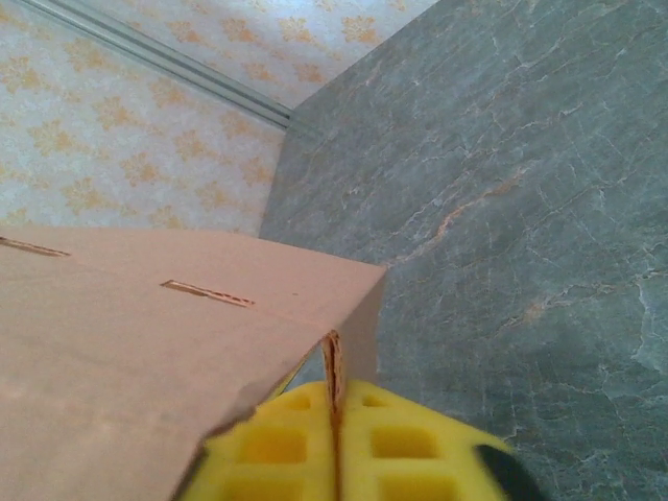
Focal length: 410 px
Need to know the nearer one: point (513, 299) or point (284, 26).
point (513, 299)
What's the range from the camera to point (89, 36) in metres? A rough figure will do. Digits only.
0.63
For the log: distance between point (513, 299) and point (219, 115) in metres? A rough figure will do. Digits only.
0.63
